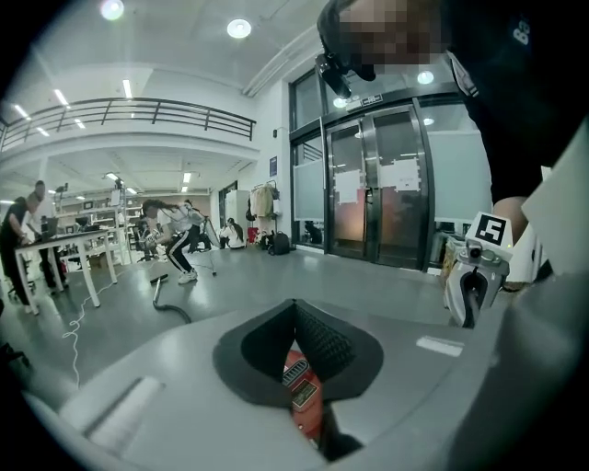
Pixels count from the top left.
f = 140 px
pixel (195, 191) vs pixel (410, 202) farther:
Pixel (195, 191)
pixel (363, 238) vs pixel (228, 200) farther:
Pixel (228, 200)
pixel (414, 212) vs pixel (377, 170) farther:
Pixel (377, 170)
